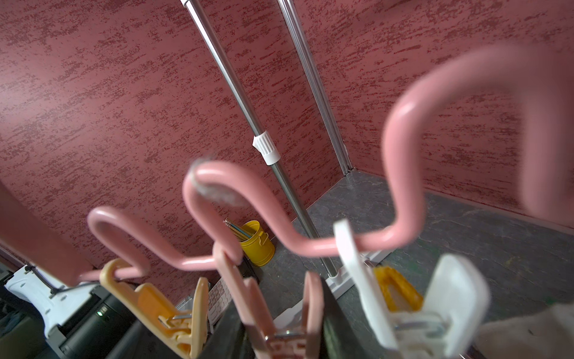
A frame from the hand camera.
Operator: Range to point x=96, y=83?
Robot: Its depth is about 20.3in.
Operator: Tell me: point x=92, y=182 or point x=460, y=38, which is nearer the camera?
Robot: Point x=460, y=38 is closest.
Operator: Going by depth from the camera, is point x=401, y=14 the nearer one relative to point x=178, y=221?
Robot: yes
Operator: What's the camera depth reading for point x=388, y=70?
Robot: The camera is 20.6in from point x=388, y=70.
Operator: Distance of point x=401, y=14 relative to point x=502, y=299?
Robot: ~21.6in
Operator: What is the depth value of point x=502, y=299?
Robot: It's roughly 14.5in from the lens.
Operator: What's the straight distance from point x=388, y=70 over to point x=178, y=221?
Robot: 29.9in or so.
